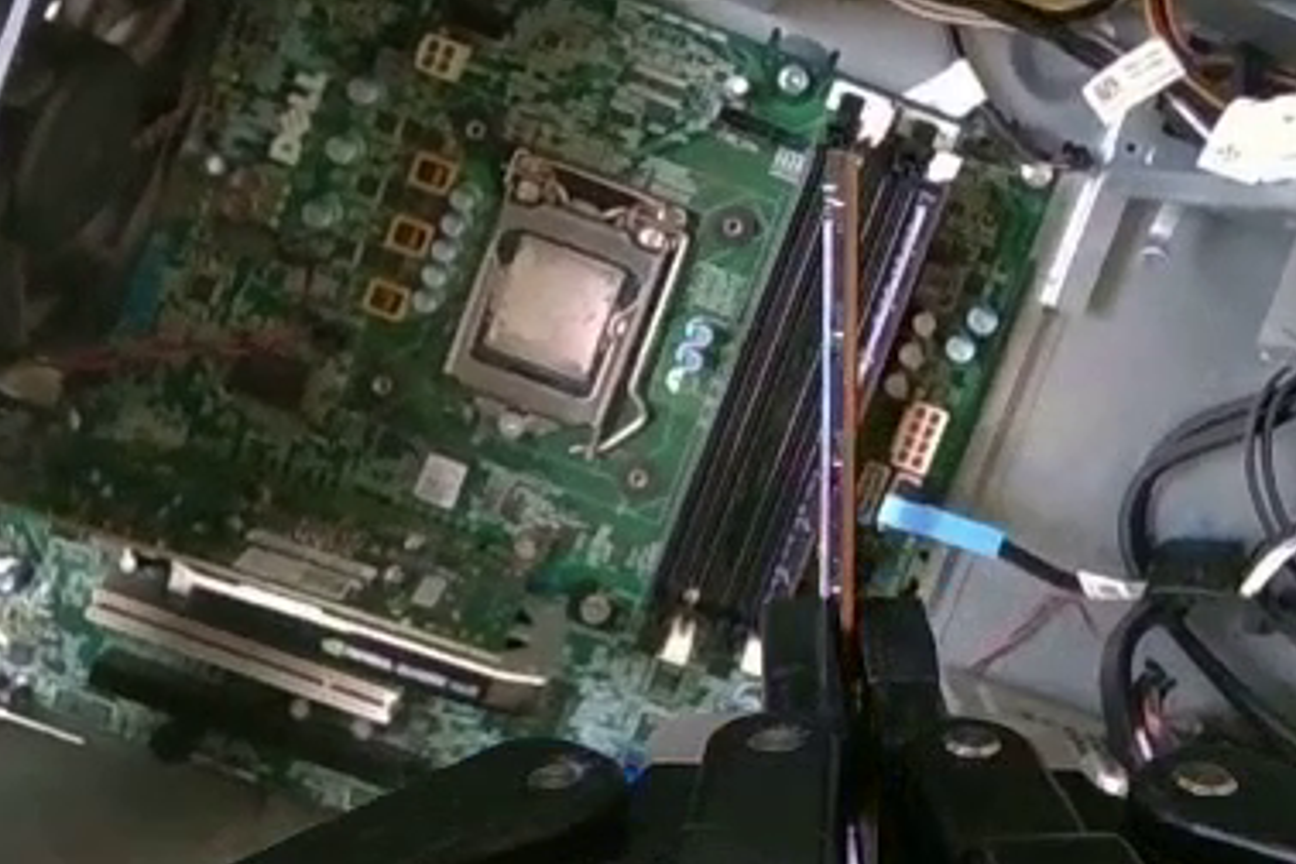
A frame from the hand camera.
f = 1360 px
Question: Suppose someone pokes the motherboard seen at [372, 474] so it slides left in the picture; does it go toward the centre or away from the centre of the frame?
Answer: away from the centre

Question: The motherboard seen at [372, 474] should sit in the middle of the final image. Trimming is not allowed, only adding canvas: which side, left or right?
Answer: left

